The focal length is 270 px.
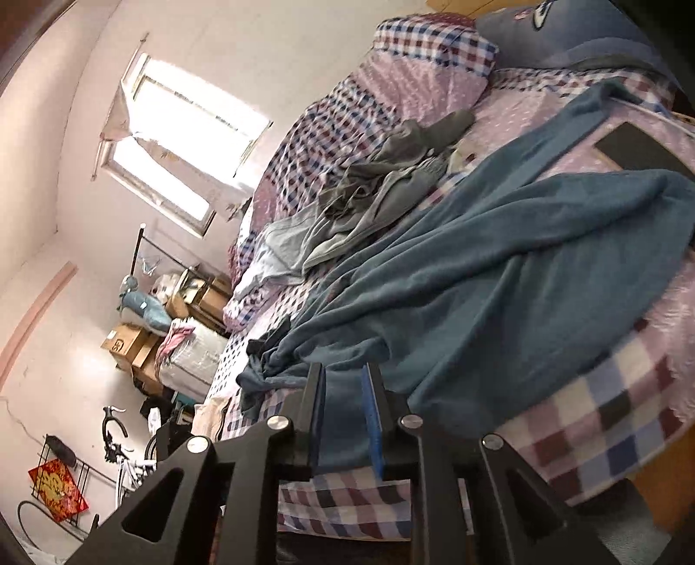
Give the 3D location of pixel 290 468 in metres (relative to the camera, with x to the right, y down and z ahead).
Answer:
(-0.014, 0.046, 0.062)

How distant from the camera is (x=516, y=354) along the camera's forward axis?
16.0cm

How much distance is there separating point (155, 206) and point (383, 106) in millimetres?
1668

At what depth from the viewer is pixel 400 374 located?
235 millimetres

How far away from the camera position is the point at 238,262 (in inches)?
48.63

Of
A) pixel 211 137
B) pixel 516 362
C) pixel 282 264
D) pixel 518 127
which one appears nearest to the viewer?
pixel 516 362

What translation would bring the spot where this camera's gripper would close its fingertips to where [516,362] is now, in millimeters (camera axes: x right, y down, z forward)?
(121, 7, 28)

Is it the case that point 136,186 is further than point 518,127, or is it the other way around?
point 136,186

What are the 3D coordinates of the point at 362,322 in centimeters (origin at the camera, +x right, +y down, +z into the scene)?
(2.2, 2.5, 31.7)

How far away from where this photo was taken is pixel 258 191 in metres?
1.04

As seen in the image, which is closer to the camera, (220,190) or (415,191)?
(415,191)

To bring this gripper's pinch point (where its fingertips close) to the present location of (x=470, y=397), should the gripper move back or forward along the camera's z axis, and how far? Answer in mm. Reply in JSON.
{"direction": "forward", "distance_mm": 43}

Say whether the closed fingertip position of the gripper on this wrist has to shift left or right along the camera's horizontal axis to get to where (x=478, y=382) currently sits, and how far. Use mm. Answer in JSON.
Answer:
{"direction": "right", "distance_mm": 98}

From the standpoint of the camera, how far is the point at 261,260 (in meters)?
0.99

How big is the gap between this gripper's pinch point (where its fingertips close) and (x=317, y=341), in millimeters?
238

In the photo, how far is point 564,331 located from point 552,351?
17mm

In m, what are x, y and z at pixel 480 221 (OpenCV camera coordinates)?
(0.134, -0.078, 0.229)

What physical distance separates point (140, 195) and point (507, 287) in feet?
7.08

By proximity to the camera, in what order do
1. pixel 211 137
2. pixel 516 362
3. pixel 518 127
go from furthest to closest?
pixel 211 137, pixel 518 127, pixel 516 362

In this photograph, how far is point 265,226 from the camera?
103.0 cm

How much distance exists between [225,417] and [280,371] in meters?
0.31

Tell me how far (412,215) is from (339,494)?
0.42 metres

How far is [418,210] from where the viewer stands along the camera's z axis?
0.42 meters

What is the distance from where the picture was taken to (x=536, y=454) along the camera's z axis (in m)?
0.12

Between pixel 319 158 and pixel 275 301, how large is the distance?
0.54 meters

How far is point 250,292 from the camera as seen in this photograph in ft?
3.30
